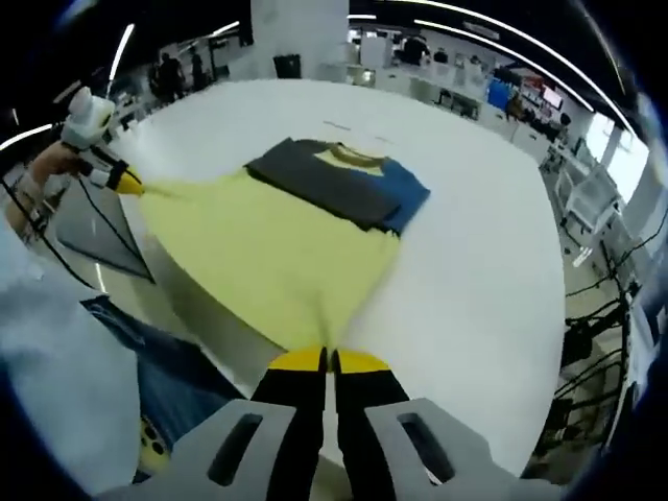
[request] From where this photo was taken, how far away is point [259, 265]? Reply in plain English.
[reply] Looks like 24.1 cm.
[request] point [195, 133] further than 140 cm from cam
Reply YES or NO.
[reply] NO
[request] Please give distance of point [259, 265] from point [399, 353]. Reply in plain English.
[reply] That's roughly 18.4 cm.
[request] Estimate the distance from the camera to point [170, 273]. Reply in plain English.
[reply] Point [170, 273] sits about 26.8 cm away.
[request] How much further from the lens than point [169, 237] is point [511, 275]? Reply in plain English.
[reply] By about 4.3 cm.
[request] Tell me how far into the scene point [399, 353] sits, measured from the camera. Reply in plain English.
[reply] I'd estimate 21.5 cm.
[request] If I'm looking through this camera, how far away is point [442, 270]? Reply in plain English.
[reply] Close to 27.8 cm.
